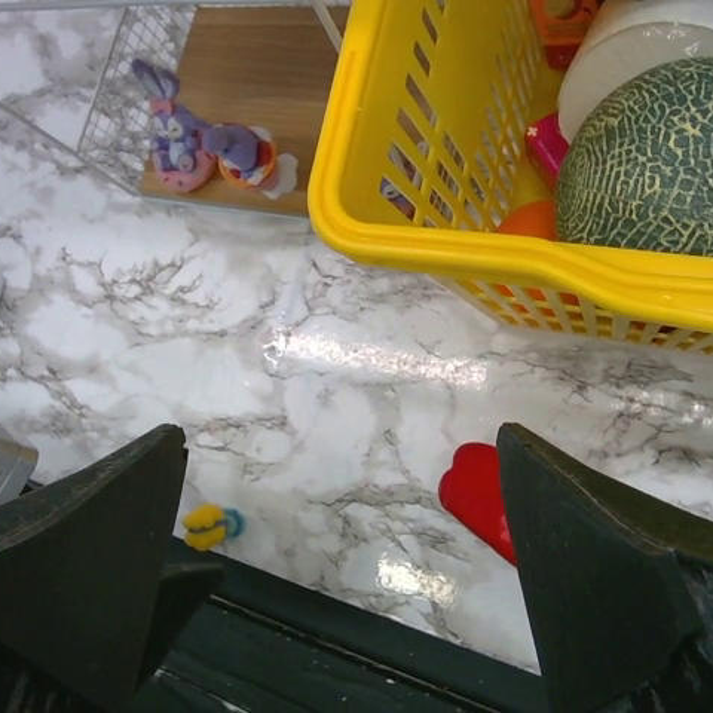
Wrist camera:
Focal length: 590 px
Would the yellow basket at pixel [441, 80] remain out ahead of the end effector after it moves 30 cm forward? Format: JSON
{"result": false}
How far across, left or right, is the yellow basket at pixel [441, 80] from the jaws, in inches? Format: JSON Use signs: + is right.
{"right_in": 1.8}
